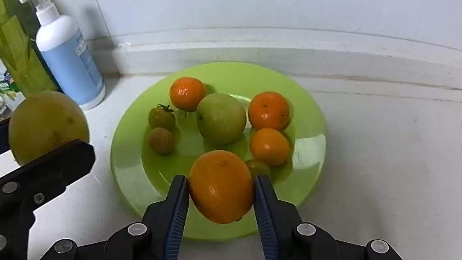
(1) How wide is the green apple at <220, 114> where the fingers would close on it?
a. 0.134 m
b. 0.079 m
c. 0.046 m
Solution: c. 0.046 m
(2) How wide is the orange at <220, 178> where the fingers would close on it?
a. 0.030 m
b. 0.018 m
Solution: a. 0.030 m
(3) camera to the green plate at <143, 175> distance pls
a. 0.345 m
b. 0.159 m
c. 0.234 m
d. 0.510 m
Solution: c. 0.234 m
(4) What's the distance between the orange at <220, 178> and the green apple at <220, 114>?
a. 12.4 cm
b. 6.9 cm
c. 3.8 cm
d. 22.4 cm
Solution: a. 12.4 cm
